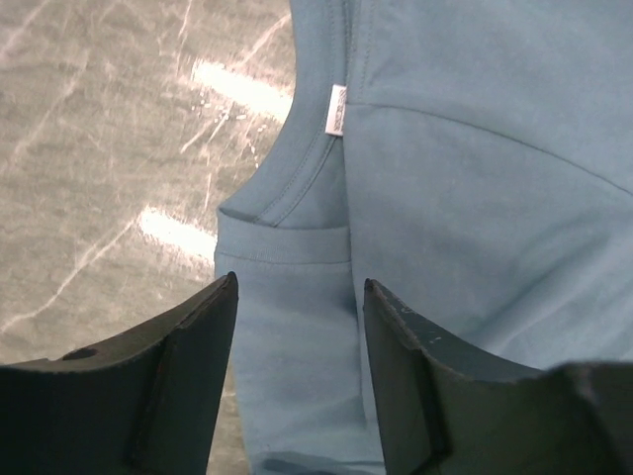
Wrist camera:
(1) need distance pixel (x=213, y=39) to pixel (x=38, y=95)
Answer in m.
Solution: I'd say 0.099 m.
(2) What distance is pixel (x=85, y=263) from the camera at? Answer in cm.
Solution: Close to 22.2 cm.
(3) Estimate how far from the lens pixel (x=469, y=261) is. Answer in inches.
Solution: Roughly 8.8 in from the viewpoint.
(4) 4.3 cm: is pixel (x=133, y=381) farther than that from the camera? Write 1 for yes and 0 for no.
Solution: 1
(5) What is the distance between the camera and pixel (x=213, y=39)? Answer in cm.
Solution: I'd estimate 20.2 cm.
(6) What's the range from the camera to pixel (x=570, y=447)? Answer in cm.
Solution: Roughly 3.4 cm.
